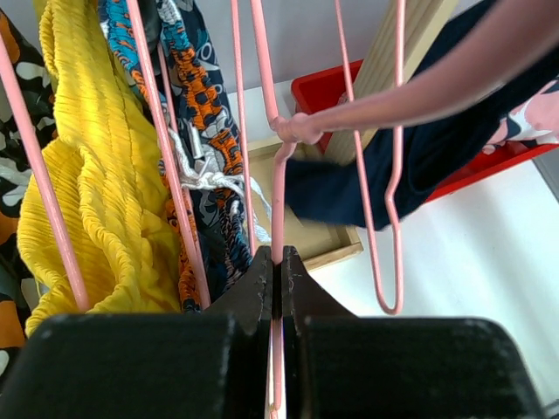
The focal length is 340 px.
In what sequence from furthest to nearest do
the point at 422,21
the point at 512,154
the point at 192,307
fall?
the point at 512,154 → the point at 422,21 → the point at 192,307

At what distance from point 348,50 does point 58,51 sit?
1.968 feet

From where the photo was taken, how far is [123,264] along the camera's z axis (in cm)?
14.0

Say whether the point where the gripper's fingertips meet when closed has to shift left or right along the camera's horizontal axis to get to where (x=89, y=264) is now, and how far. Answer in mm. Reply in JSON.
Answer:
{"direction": "left", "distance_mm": 88}

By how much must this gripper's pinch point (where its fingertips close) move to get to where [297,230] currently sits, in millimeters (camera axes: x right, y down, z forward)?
(27, 20, 441)

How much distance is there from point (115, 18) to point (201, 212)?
134mm

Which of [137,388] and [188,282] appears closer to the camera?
[137,388]

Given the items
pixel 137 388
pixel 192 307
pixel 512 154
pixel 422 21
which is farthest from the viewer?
pixel 512 154

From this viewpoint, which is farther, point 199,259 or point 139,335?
point 199,259

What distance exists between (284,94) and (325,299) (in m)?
0.658

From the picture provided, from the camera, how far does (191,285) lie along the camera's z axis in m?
0.191

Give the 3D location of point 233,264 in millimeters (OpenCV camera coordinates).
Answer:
(-29, 33, 203)

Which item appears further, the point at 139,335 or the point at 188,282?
the point at 188,282

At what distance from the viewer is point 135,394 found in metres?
0.029

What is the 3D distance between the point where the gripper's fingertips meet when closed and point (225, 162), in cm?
11.4

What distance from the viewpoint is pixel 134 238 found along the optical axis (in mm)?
189

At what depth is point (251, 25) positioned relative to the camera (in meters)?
0.553

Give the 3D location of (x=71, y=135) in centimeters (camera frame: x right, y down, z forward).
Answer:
(-12.2, -4.2, 19.4)

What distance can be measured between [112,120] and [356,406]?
0.252m

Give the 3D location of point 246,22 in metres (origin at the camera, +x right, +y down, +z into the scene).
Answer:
(-0.058, -0.300, 0.546)

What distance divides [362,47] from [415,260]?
17.33 inches

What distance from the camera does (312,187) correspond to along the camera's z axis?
20.00 inches

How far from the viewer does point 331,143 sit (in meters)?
0.470

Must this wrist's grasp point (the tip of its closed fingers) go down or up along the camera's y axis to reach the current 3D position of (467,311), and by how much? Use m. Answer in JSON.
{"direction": "down", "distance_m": 0.157}

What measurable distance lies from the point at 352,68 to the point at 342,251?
35.0 cm

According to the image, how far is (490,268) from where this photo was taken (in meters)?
0.605

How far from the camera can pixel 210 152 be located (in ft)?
0.824
